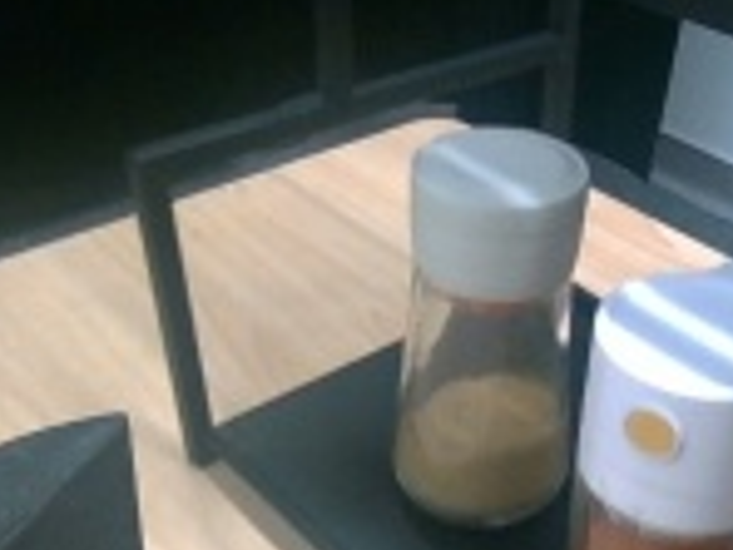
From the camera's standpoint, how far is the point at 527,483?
414 millimetres

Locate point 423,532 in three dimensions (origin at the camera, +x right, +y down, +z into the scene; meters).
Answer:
(0.023, 0.102, 0.423)

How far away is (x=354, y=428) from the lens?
485 millimetres

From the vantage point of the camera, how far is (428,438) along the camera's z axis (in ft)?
1.366

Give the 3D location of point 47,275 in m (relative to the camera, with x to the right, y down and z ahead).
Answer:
(-0.172, 0.002, 0.628)

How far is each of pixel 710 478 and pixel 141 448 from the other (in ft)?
0.919

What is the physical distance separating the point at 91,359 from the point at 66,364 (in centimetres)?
1.2

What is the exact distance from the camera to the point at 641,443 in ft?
0.989

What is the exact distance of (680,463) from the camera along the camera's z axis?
29.7 cm

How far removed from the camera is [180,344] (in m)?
0.464

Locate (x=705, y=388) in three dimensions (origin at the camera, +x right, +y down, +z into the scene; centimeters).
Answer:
(9.2, 3.1, 28.2)

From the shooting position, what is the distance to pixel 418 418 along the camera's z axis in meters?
0.419

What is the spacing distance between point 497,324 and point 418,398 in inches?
2.04

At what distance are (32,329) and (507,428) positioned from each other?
11.33 inches

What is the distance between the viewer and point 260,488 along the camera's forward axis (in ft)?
1.480

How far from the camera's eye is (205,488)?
1.544 feet

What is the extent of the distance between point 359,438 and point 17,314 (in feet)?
0.718
